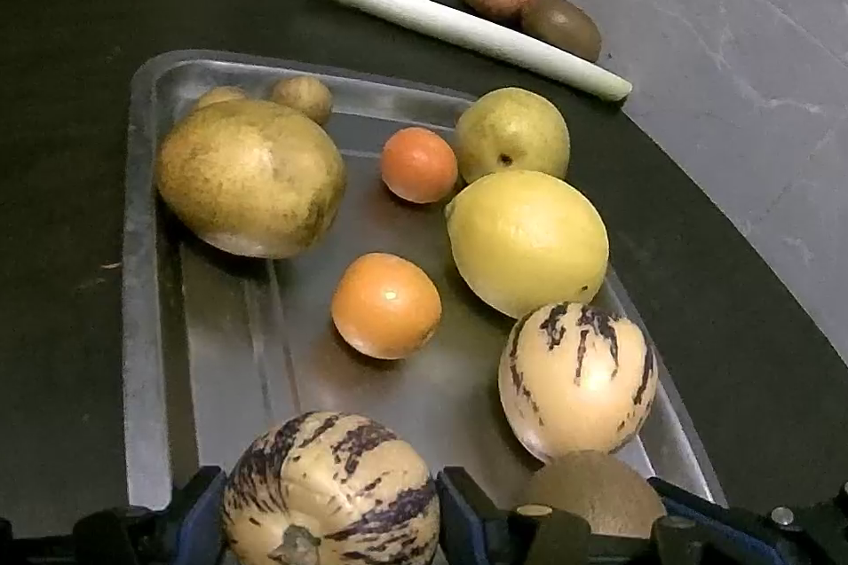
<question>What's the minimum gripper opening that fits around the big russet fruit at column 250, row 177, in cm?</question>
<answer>Just about 6.3 centimetres.</answer>
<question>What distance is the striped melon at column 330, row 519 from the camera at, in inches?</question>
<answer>It's 5.2 inches away.</answer>
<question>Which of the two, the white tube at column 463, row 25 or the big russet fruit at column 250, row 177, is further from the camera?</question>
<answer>Looks like the white tube.</answer>
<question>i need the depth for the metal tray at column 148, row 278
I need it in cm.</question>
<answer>The camera is 19.8 centimetres from the metal tray at column 148, row 278.</answer>
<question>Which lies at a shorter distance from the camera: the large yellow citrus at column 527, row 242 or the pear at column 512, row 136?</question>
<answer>That's the large yellow citrus.</answer>
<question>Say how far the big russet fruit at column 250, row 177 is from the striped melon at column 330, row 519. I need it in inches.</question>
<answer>About 4.4 inches.</answer>
